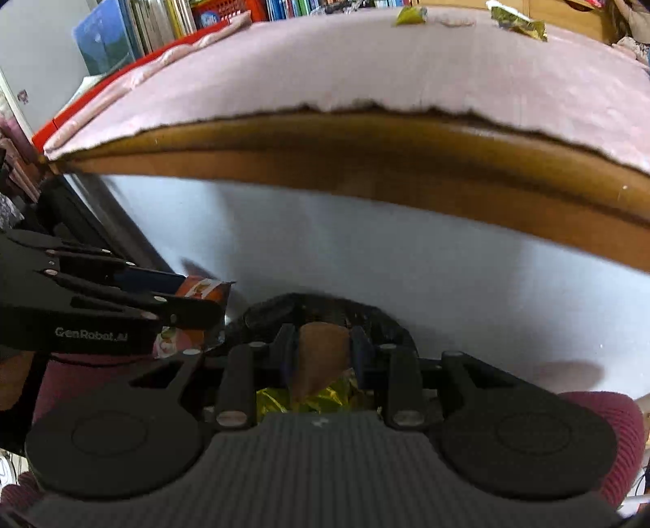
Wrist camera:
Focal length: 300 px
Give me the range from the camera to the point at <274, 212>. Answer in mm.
292 mm.

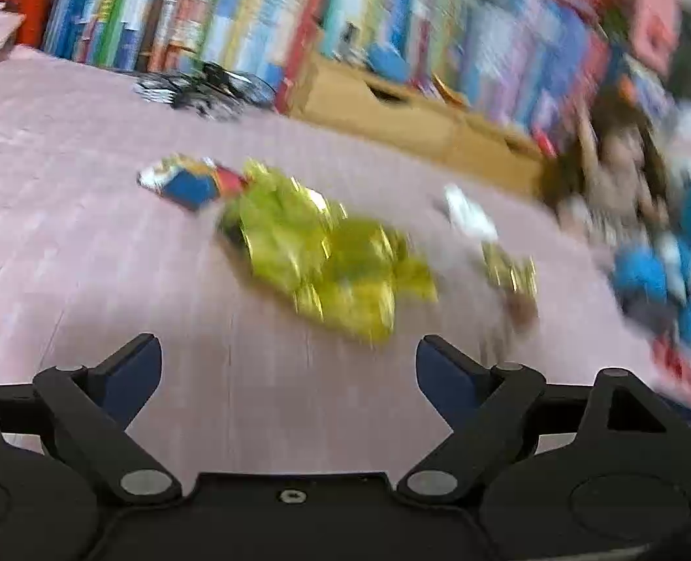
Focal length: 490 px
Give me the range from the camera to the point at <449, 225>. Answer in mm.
514 mm.

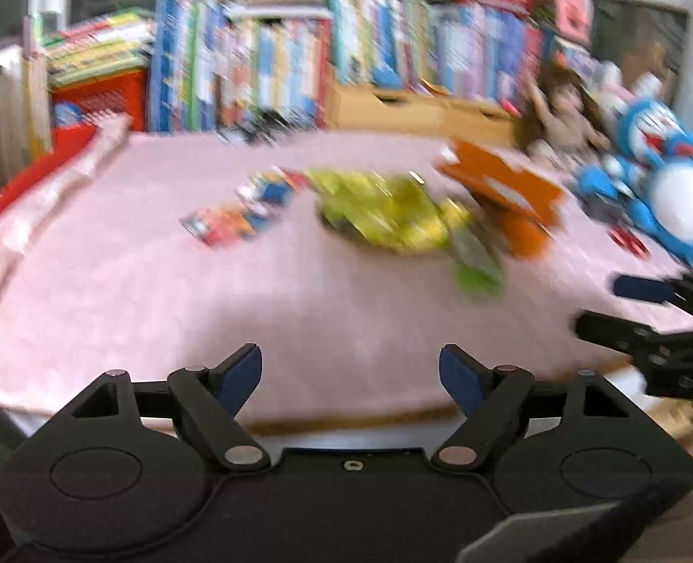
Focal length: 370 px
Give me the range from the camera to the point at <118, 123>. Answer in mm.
543 mm.

